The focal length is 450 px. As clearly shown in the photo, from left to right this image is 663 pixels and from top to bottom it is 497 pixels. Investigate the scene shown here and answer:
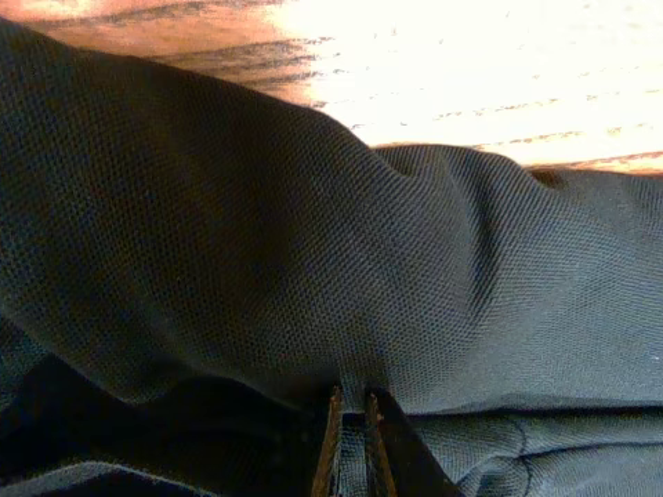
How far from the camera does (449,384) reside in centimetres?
9.8

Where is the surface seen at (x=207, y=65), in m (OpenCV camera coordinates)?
(-0.027, -0.040, 0.100)

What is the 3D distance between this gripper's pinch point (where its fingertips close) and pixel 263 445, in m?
0.023

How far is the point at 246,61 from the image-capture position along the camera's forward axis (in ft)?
0.330

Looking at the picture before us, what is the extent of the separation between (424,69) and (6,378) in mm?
110

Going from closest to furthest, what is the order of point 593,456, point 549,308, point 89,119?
point 89,119 → point 549,308 → point 593,456

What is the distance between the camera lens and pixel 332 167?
8.7cm

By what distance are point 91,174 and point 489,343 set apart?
84 millimetres

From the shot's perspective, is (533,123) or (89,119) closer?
(89,119)

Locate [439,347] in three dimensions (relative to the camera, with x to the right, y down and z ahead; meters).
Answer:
(0.023, 0.021, 0.093)

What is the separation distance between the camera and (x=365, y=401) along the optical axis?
8.6 cm

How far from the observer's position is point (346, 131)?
0.088 m

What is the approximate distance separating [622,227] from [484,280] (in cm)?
4.0

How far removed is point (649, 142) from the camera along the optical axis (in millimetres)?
119

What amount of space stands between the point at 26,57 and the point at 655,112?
0.469ft

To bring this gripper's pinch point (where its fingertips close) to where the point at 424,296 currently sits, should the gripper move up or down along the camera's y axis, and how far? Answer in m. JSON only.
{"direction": "up", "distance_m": 0.024}

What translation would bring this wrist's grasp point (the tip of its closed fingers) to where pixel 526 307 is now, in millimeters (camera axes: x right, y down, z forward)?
(38, -21, 1)

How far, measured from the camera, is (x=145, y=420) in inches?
3.90

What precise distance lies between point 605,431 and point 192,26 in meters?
0.148

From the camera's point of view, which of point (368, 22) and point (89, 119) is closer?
point (89, 119)

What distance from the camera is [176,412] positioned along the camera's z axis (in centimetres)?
9.9

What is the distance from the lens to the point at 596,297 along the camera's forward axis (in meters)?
0.102

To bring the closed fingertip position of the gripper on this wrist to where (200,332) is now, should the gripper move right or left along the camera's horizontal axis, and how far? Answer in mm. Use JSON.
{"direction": "left", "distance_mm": 29}

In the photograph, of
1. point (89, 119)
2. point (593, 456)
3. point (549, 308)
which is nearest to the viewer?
point (89, 119)

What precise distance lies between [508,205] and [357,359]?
0.046m

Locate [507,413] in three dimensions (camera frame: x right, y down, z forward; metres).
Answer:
(0.047, 0.044, 0.116)

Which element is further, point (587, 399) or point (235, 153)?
point (587, 399)
